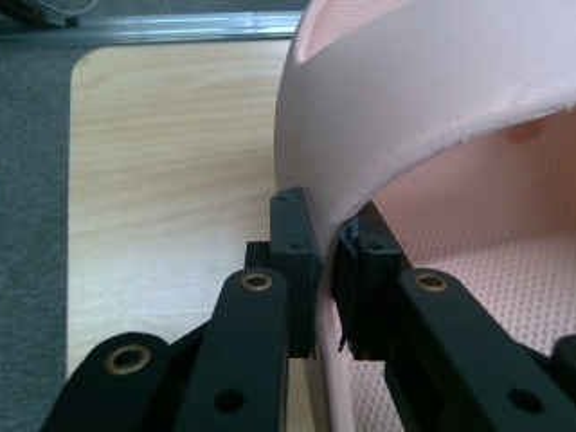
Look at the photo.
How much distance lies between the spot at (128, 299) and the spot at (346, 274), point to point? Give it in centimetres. approx. 16.3cm
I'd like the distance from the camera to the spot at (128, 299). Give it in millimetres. approx. 211mm
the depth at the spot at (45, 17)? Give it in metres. approx. 1.006m
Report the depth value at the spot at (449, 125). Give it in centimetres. approx. 7.8cm
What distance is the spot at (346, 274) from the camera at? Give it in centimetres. approx. 8.6cm
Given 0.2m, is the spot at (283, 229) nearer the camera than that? yep
